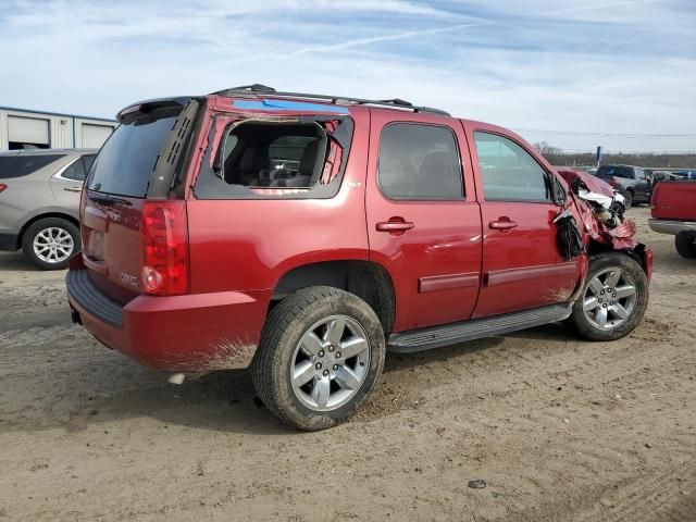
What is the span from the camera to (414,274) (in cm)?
383

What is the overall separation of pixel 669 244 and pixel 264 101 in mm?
11343

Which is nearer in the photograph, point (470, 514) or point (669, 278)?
point (470, 514)

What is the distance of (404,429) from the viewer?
3586mm

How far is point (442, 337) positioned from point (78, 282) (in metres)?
2.40

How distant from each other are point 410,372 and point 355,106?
77.5 inches

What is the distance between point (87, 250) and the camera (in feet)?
12.9

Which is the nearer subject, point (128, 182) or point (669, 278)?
point (128, 182)

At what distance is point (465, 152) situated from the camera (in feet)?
13.8

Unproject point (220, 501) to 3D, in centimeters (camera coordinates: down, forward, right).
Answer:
(111, 283, -59)

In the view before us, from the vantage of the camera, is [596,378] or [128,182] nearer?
[128,182]

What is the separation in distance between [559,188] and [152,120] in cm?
306

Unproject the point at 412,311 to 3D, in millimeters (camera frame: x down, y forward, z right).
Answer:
(323, 3920, 414)

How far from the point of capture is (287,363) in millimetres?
3344

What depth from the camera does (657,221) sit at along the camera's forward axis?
10008 millimetres

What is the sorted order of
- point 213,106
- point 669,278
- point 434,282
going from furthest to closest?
1. point 669,278
2. point 434,282
3. point 213,106

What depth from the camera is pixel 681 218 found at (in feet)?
31.8

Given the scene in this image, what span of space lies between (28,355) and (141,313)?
2307 millimetres

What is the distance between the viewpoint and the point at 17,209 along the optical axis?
817 cm

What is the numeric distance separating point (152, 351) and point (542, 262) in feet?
9.39

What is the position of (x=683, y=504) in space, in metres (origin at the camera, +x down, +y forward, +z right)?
(1.13, 2.86, 1.57)

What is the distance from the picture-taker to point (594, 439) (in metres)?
3.46

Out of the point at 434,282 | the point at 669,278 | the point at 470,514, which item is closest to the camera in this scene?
the point at 470,514
